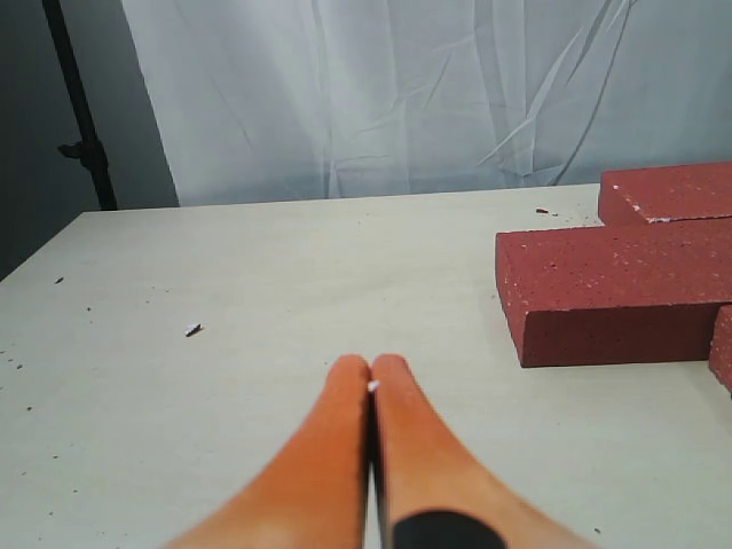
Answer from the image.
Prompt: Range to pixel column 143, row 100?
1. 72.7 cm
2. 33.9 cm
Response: 1.

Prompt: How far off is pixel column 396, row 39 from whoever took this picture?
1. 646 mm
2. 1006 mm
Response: 1.

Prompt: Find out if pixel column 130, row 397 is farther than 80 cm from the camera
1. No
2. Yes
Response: 1.

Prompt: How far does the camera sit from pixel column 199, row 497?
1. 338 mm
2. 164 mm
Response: 1.

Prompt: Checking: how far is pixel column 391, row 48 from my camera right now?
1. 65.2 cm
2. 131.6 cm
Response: 1.

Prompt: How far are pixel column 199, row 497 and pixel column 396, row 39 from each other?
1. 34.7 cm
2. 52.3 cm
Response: 2.

